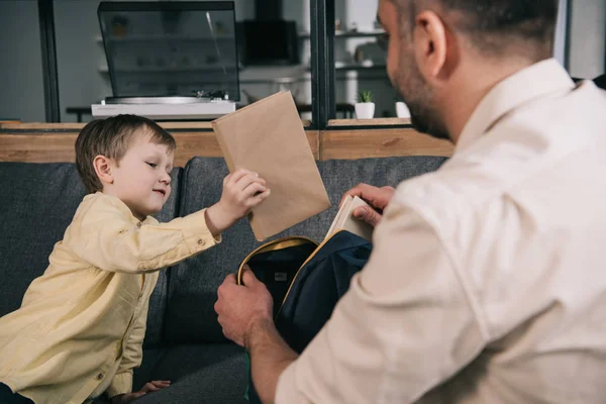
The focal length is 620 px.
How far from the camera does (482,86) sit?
29.2 inches

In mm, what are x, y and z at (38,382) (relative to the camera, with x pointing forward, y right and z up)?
(1308, -560, -382)

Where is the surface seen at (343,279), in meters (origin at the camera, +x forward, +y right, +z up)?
(1.03, 0.07, -0.13)

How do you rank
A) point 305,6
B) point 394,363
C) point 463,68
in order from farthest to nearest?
point 305,6
point 463,68
point 394,363

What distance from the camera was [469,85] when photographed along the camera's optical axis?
0.75 m

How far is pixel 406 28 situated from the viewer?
771 millimetres

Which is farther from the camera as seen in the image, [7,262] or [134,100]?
[134,100]

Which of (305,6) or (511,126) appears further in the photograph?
(305,6)

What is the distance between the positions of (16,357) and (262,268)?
1.86 ft

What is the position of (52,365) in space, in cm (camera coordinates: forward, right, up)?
(132, -54, -35)

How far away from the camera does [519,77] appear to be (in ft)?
2.29

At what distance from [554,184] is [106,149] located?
1.16m

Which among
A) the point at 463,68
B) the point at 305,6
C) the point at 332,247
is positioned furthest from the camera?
the point at 305,6

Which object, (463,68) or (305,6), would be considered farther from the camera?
(305,6)

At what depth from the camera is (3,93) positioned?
7.11 m

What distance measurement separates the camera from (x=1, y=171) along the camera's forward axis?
2059 mm

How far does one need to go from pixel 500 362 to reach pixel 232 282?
0.60 meters

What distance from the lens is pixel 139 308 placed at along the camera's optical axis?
1.53 m

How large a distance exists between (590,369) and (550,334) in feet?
0.23

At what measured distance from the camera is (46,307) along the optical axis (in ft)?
4.55

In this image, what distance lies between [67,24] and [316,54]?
19.8 feet

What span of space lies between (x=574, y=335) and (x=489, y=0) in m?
0.38

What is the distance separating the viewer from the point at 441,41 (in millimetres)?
729
